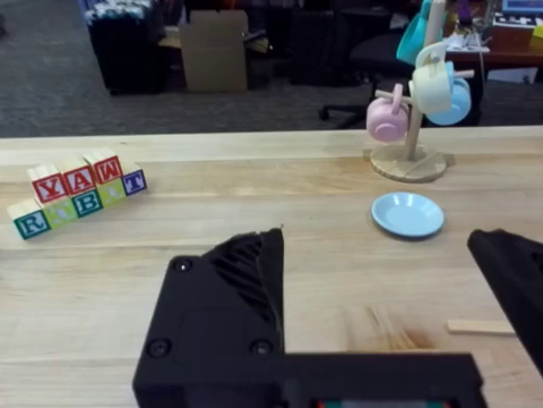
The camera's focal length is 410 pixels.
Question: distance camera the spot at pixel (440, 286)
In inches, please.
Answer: 15.3 inches.

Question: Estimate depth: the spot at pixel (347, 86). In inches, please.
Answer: 127.9 inches.

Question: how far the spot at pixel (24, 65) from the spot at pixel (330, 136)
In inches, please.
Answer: 164.9 inches.

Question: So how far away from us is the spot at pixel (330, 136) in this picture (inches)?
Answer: 25.4 inches.

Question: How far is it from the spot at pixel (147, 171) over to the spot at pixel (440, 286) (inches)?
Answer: 15.9 inches.

